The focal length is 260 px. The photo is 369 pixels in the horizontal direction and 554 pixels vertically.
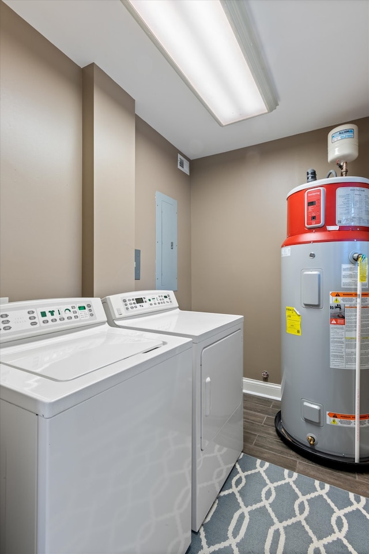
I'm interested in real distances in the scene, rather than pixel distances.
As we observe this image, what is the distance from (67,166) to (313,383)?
2.12m

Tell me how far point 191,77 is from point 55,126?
36.4 inches

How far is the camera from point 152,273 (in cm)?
238

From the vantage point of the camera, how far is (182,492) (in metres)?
1.10

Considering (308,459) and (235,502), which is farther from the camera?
(308,459)

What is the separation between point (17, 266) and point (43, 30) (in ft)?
4.32

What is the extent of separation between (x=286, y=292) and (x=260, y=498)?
4.13ft

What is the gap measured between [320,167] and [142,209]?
166 cm

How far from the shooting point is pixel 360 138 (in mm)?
2207

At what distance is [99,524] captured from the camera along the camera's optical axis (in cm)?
70

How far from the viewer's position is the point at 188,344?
3.69 feet

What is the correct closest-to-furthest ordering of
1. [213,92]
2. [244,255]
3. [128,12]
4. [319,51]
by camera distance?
1. [128,12]
2. [319,51]
3. [213,92]
4. [244,255]

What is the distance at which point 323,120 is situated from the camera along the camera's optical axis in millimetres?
2236

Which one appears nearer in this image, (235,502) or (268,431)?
(235,502)

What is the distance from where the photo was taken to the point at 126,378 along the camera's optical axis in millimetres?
786

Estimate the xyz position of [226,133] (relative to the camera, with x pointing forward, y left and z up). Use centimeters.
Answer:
(246, -40, 136)

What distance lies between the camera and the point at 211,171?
2.93 metres

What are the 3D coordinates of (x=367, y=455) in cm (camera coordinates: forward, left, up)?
(165, -116, -113)

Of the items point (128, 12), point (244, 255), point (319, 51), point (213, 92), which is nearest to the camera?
point (128, 12)

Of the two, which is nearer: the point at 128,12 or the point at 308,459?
the point at 128,12

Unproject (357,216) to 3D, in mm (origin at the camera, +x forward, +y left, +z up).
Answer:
(1667, -1110, 386)

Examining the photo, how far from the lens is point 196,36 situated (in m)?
1.41

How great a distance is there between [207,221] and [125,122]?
1.36 meters
